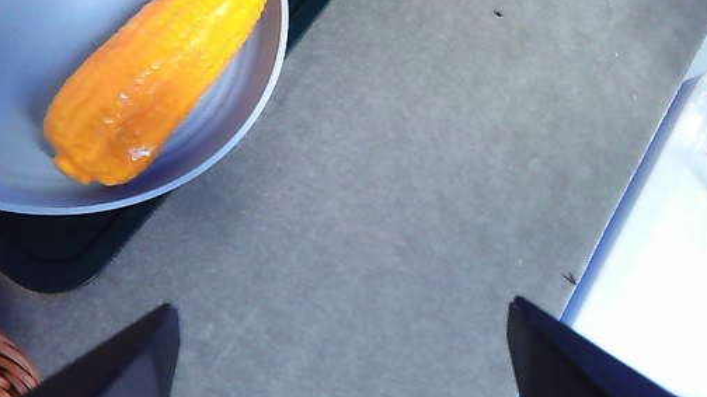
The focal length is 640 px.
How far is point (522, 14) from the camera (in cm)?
39.8
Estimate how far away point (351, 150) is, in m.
0.346
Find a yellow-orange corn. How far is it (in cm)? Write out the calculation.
Pixel: (115, 111)
Endpoints: (121, 28), (203, 92)
Size in pixels = √((203 − 121)² + (92 − 28)²) = 104 px
Real size ≈ 4.5 cm
Distance from the camera = focal length × real size ÷ size in pixels = 640 × 4.5 ÷ 104 = 27.7 cm
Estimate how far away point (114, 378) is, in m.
0.093
